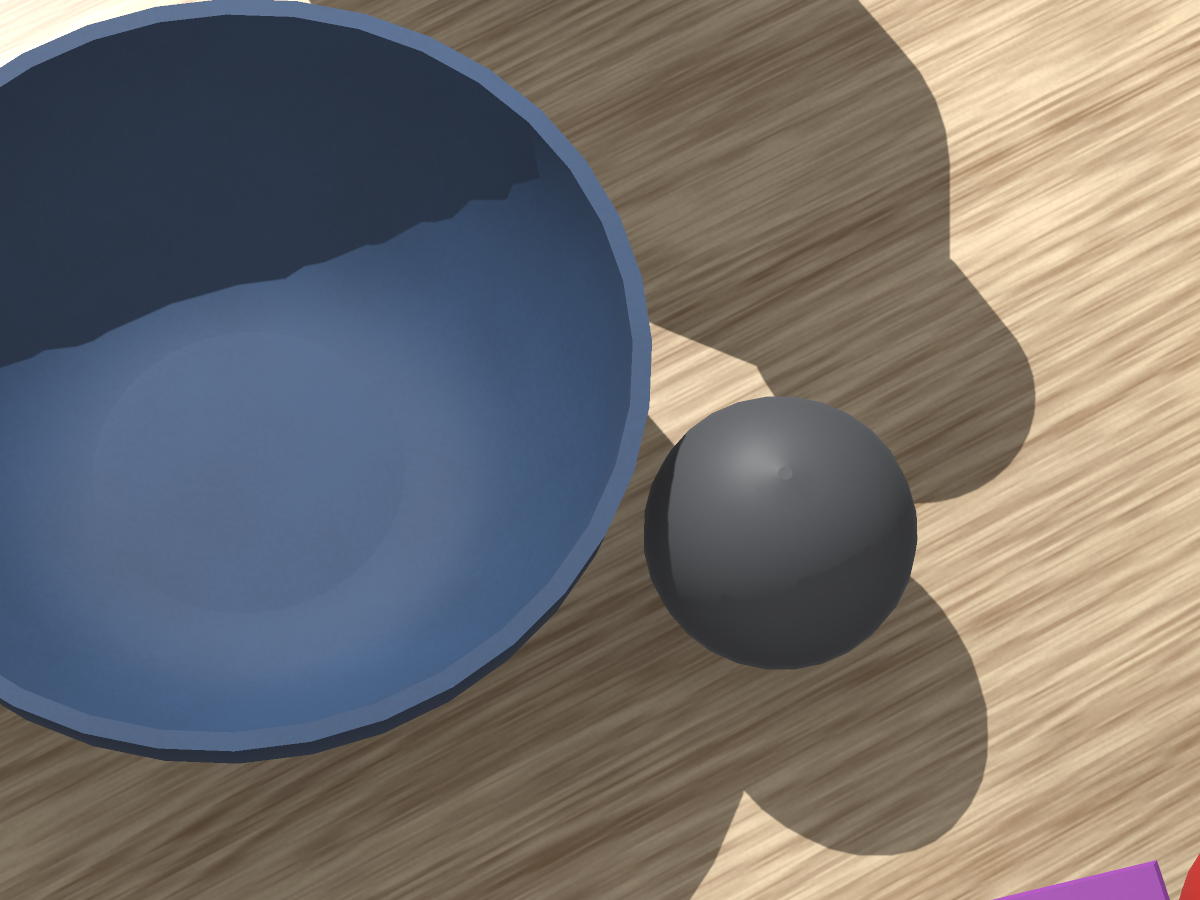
lens-to-bowl @ (293,378) distance = 70.4 centimetres
the surface at (858,176) z distance from camera = 72.5 centimetres
Distance (the bowl @ (293,378), the ball @ (780,532)) = 9.7 centimetres
estimated depth of the ball @ (780,532) = 65.1 centimetres
true distance the surface at (414,308) to the surface at (1077,891) = 17.2 centimetres
